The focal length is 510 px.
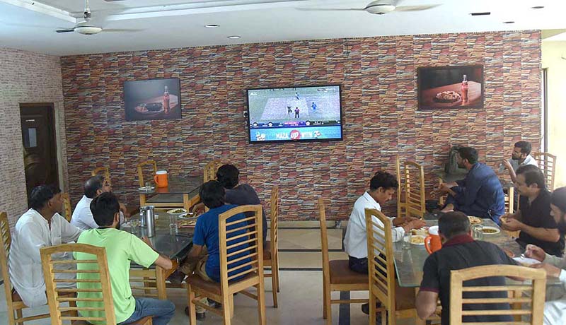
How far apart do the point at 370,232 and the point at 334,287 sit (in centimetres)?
53

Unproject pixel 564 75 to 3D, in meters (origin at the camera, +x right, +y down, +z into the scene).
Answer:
(4.25, -1.32, 7.64)

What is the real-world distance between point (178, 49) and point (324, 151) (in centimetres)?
237

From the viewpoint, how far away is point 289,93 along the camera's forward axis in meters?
6.56

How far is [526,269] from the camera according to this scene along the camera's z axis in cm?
197

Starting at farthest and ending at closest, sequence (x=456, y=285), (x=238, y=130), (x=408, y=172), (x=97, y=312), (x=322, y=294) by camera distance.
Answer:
(x=238, y=130), (x=408, y=172), (x=322, y=294), (x=97, y=312), (x=456, y=285)

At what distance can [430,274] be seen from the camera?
7.32 feet

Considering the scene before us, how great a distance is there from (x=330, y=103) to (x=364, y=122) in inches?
19.8

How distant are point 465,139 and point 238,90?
2.97m

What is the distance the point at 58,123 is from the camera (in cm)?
702

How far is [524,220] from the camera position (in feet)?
11.9

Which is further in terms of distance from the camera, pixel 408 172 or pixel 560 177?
pixel 560 177

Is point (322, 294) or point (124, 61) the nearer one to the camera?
point (322, 294)

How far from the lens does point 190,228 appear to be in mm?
3926

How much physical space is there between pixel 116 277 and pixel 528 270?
1.98 metres

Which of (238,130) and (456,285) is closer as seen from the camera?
(456,285)

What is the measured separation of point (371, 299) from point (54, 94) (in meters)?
5.52

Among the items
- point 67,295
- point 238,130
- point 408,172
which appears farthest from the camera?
point 238,130

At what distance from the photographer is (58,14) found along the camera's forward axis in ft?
14.2

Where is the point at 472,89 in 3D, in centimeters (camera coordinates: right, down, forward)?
(237, -91, 632)

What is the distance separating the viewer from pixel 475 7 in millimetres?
4555

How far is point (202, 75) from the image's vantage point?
675 cm

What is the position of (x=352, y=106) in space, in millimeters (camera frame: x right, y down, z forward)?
(895, -723, 6516)
